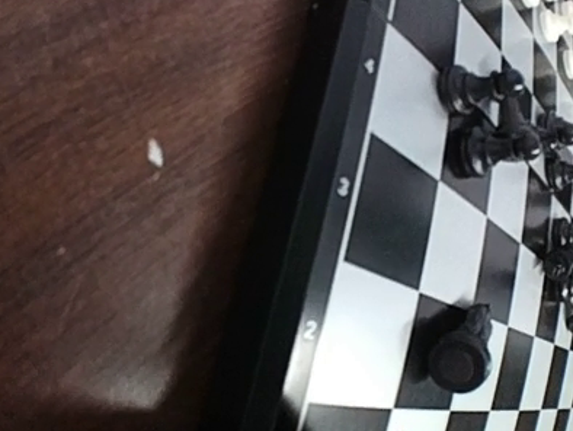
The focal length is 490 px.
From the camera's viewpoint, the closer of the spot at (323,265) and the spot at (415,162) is the spot at (323,265).
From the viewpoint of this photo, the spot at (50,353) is 0.080 metres away.
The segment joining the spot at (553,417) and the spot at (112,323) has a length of 0.234 metres.
